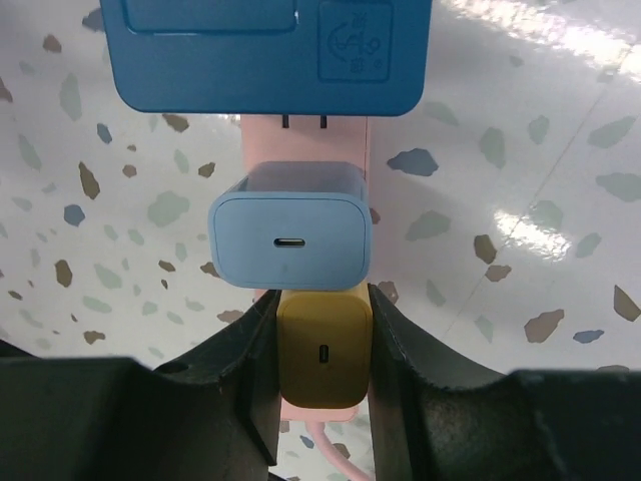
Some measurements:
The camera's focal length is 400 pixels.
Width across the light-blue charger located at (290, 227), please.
Around 0.042 m across.
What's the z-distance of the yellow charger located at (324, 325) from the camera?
It's 0.113 m away.
